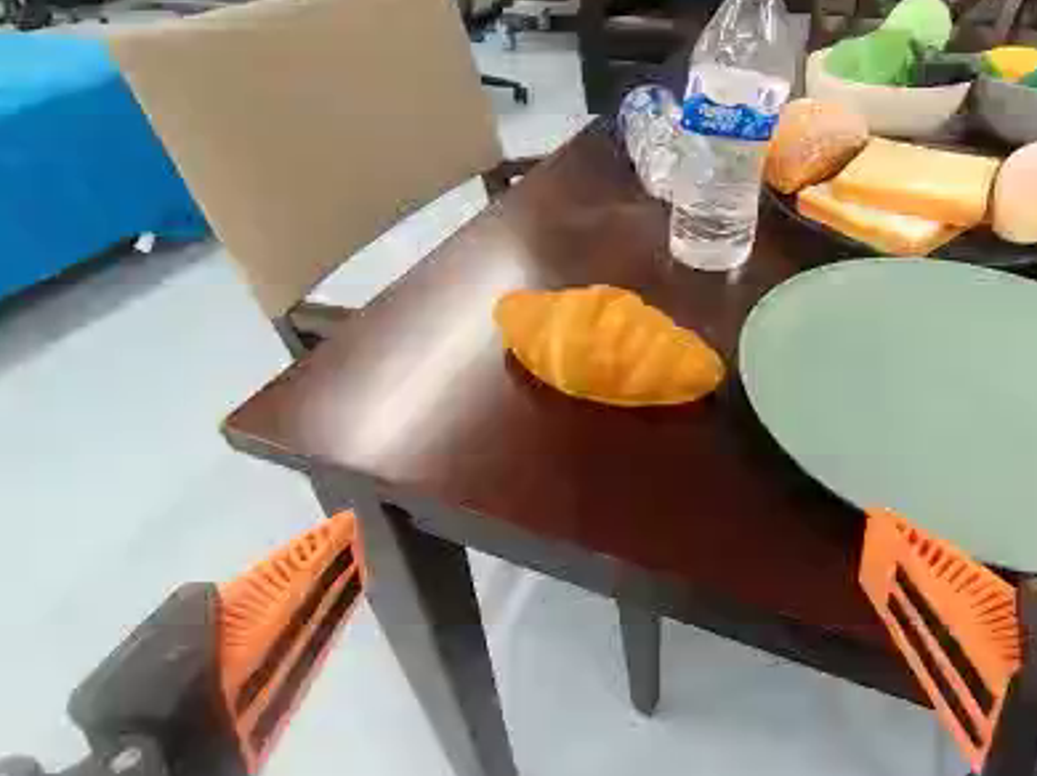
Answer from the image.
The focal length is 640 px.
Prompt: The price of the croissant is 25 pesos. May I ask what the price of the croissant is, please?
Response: 25 pesos

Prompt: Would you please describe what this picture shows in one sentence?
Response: A gripper with two orange fingers faces a dark wooden table set with bread items, a plastic bottle, a green plate and bowls, with a beige-backed chair alongside.

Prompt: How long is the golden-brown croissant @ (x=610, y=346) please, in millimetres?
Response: 124 millimetres

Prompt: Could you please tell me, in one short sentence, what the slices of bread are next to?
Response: The slices of bread are next to a round brown bread roll.

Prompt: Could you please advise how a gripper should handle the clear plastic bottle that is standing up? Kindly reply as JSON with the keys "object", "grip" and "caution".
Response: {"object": "clear plastic bottle", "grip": "close gently around the sides of the body and keep it upright", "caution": "avoid squeezing hard, as the thin plastic can crumple and the liquid may spill"}

